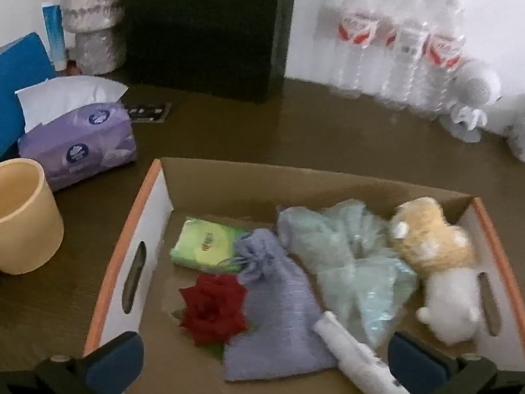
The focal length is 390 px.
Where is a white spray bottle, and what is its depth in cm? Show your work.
Pixel: (365, 366)
Endpoints: (348, 379), (374, 353)
Span in pixels = √((374 - 348)² + (379 - 353)²) = 37 px
True span ≈ 2.9 cm
Distance = focal length × true span / span in pixels = 390 × 2.9 / 37 = 30.6 cm
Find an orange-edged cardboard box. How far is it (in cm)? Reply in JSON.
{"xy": [146, 209], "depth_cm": 32.4}
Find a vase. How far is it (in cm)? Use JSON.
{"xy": [92, 13], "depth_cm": 52.6}
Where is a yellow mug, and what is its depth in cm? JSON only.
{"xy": [7, 217], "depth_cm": 28.5}
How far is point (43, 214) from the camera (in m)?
0.323
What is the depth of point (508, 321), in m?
0.284
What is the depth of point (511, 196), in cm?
50.3
